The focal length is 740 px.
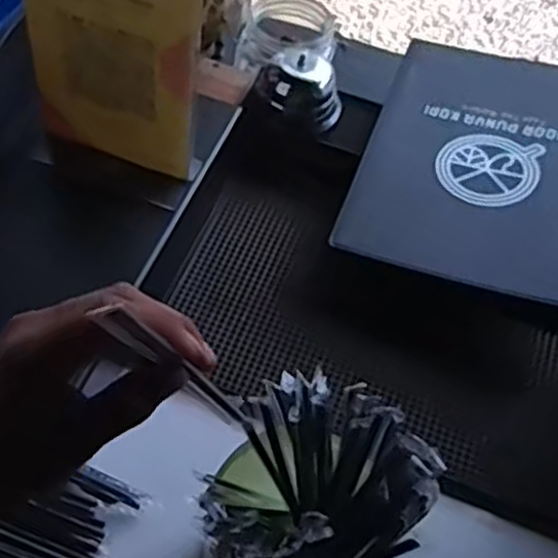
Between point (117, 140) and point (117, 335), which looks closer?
point (117, 335)

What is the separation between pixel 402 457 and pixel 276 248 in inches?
13.74

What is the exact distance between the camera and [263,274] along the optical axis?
76.1 cm

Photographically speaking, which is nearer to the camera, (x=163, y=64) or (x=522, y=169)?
(x=163, y=64)

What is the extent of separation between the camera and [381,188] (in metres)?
0.740

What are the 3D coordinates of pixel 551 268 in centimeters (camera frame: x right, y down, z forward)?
(23.5, -0.8, 68.5)

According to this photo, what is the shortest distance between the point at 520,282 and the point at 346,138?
0.227 meters

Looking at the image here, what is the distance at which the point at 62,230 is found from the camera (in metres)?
0.728

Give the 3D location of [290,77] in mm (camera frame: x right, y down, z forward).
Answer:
(9, -203, 777)

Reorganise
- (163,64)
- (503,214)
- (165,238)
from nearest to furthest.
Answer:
(163,64)
(165,238)
(503,214)

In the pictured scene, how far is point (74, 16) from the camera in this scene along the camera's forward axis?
58.7 centimetres

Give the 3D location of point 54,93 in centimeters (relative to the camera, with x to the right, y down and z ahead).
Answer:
(-20.0, -16.5, 65.6)

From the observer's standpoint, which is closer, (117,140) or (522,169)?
(117,140)

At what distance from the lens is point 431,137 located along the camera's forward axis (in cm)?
78.4

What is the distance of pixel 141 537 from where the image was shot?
0.562 metres

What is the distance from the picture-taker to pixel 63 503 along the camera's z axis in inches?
21.50

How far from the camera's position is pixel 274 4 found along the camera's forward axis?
88.0 cm

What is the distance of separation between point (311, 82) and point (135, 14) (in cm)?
25.0

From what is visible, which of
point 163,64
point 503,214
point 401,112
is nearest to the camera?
point 163,64

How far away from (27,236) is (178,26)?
284 millimetres

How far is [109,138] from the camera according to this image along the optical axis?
678 mm

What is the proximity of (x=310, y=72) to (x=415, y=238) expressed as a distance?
0.684 feet
